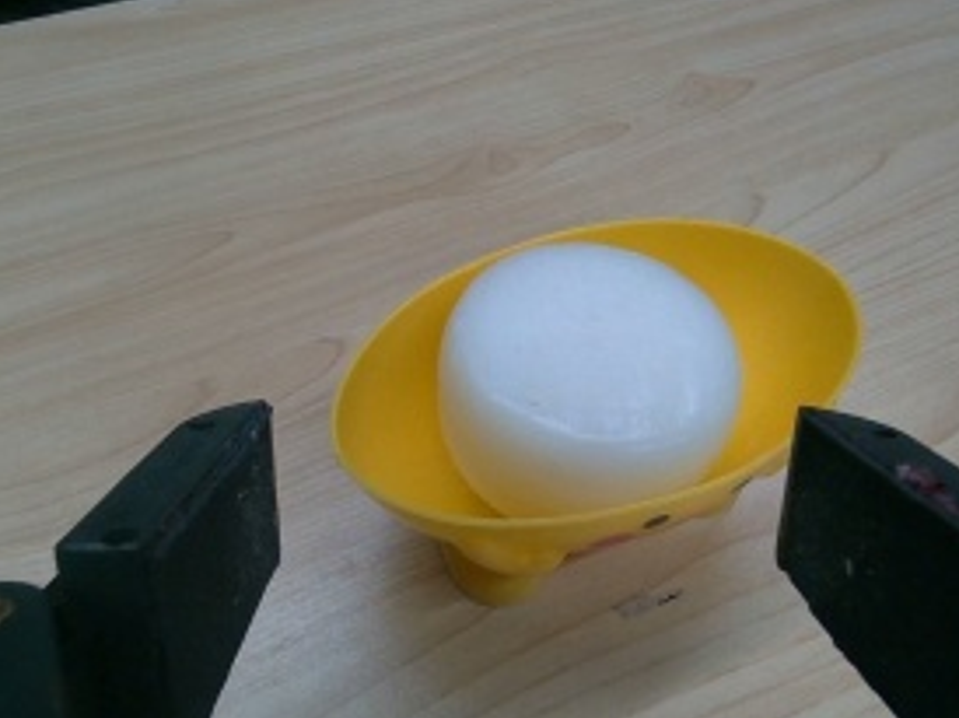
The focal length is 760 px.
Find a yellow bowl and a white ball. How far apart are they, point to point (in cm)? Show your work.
Yellow bowl: at (782, 295), depth ≈ 19.3 cm
White ball: at (593, 376), depth ≈ 15.4 cm
Gap in the image plane ≈ 6.0 cm
Depth gap = 19.3 - 15.4 = 3.9 cm
Distance = sqrt(gap in the image plane^2 + depth gap^2) = sqrt(6.0^2 + 3.9^2) = 7.2 cm
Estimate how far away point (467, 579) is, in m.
0.191
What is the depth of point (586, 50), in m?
0.341
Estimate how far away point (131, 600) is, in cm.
6.7
